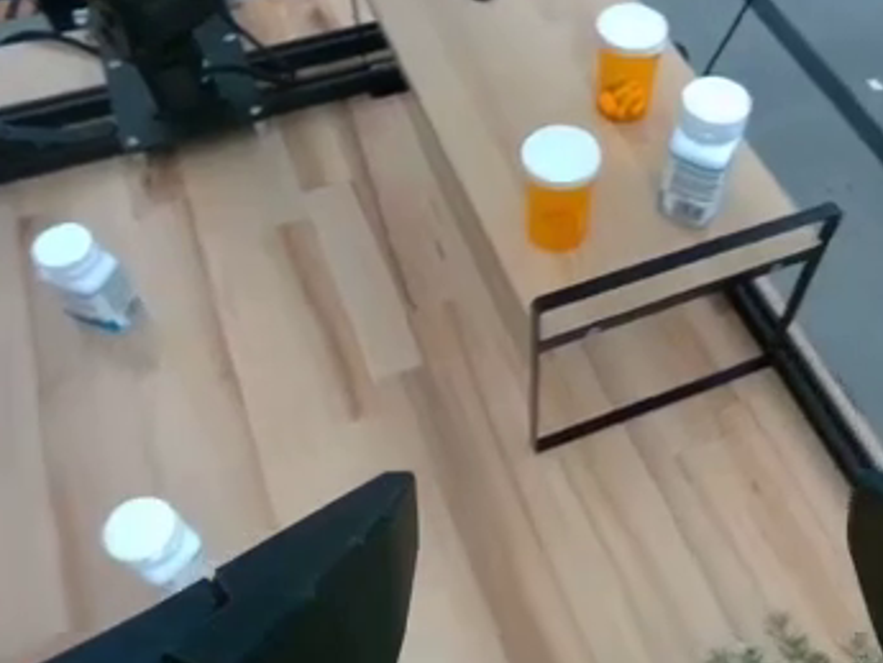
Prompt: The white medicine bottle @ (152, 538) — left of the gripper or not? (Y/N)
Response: Y

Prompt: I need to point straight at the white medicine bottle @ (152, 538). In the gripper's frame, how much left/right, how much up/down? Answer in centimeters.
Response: 24.8 centimeters left, 20.7 centimeters down

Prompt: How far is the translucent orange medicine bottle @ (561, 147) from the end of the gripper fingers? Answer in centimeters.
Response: 39.3 centimeters

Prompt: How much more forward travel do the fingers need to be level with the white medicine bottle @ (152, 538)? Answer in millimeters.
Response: 313 millimeters

